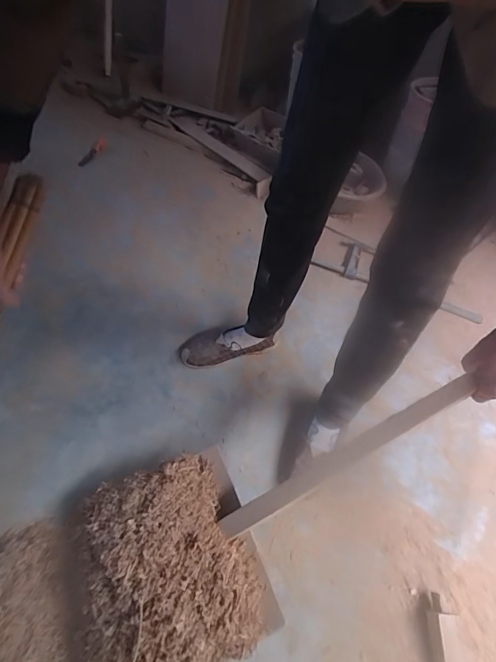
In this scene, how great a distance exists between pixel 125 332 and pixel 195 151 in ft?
3.169

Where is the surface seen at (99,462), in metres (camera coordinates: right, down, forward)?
(-0.303, 0.269, 0.767)

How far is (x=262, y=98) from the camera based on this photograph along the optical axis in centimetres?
170.7

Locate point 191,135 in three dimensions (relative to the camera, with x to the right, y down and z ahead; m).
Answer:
(-0.244, -0.851, 1.634)

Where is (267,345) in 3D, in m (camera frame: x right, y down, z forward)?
(0.050, 0.037, 0.941)

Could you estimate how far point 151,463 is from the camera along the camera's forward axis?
0.791m

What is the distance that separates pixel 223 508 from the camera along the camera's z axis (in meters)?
0.621

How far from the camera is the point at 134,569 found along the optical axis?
0.549 metres

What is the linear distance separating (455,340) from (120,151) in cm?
141.4

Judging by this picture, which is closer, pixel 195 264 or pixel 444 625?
pixel 444 625

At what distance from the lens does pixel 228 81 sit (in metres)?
1.686

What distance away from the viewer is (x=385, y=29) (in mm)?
494

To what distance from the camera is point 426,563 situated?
2.324ft

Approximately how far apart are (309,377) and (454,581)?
0.487m

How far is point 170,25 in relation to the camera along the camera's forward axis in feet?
5.732

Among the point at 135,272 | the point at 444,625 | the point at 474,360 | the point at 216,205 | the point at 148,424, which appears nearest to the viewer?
the point at 474,360

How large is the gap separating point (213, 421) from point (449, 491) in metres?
0.527

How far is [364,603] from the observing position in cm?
65.1

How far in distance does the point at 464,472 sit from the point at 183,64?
6.396ft

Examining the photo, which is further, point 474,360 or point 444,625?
point 444,625

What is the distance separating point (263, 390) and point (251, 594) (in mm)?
423

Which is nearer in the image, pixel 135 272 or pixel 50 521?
pixel 50 521

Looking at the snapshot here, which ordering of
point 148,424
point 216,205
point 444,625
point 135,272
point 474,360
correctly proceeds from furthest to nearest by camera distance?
point 216,205, point 135,272, point 148,424, point 444,625, point 474,360
